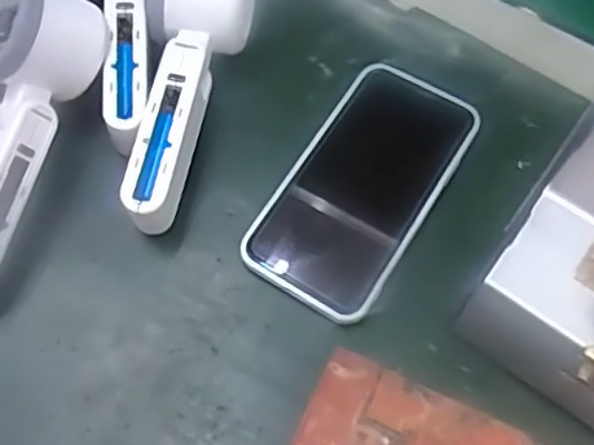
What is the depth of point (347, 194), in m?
0.397
